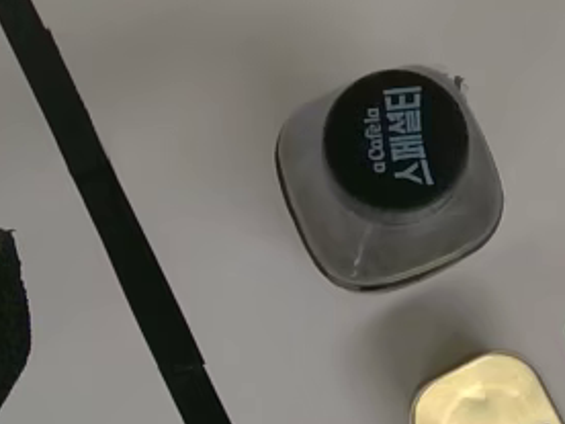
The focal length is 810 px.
[request] What's the camera's distance to the spot at pixel (359, 154)? Report lengths in millimeters. Just the number.
[reply] 209
[request] Is the spot at pixel (496, 408) nearer to the point the photo was taken from than the spot at pixel (308, 37)? (Y/N)
[reply] Y.
[request] Estimate the camera's range to the spot at pixel (498, 212). Report lengths in millimeters. Just the number.
[reply] 250
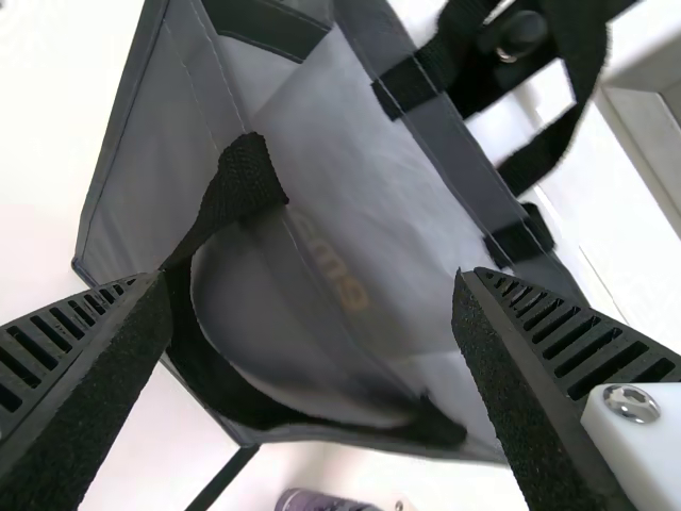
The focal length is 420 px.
[request] What's the camera's distance to the spot at pixel (208, 419)? Report lengths in millimeters. Just the number.
[reply] 485
[request] Is the spot at pixel (529, 320) nearer to the point the photo was taken from than the spot at pixel (276, 494)? (Y/N)
[reply] Y.
[request] Estimate the camera's range to the spot at pixel (197, 467). Report lengths in millimeters. Just the number.
[reply] 462
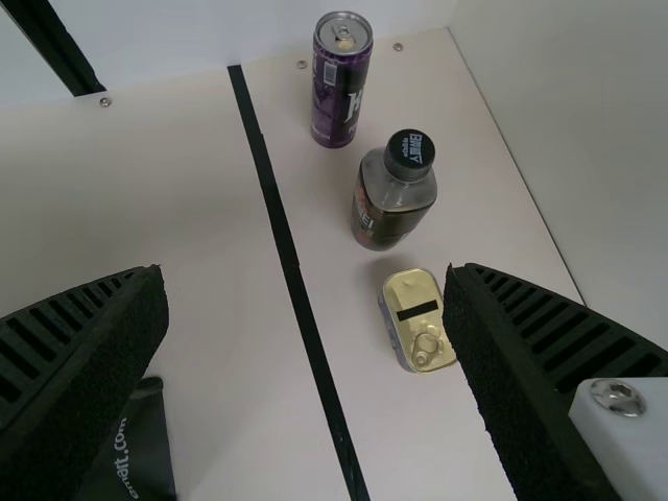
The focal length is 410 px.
[request] What's the camera's distance to the spot at pixel (17, 213)? Report lengths in millimeters. Just the number.
[reply] 457
[request] Is the spot at pixel (614, 346) nearer to the point the photo was taken from than the spot at pixel (347, 93)? (Y/N)
[reply] Y.
[request] Estimate the camera's range to the spot at pixel (256, 88). Report lengths in millimeters. Just the number.
[reply] 535
